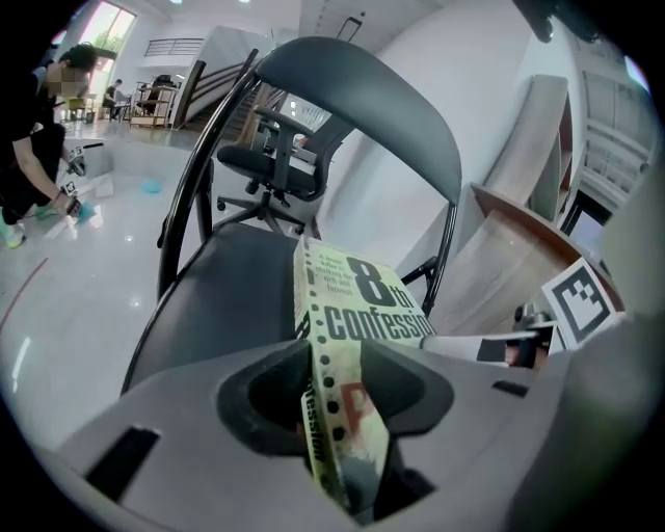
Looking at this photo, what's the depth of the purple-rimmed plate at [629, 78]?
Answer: I can't spot any purple-rimmed plate.
What is the Euclidean distance between the spot at pixel [456, 229] and the book at [353, 313]?
Answer: about 18.2 inches
From the camera's point of view, is the spot at pixel [411, 361] or the office chair at [280, 158] farther away?
Answer: the office chair at [280, 158]
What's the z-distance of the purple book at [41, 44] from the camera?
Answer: I can't find the purple book in this picture.
What is the depth value of the spot at pixel [425, 190]?
Answer: about 17.6 inches
Depth reading at the spot at pixel [327, 406]?
Answer: about 2.9 inches
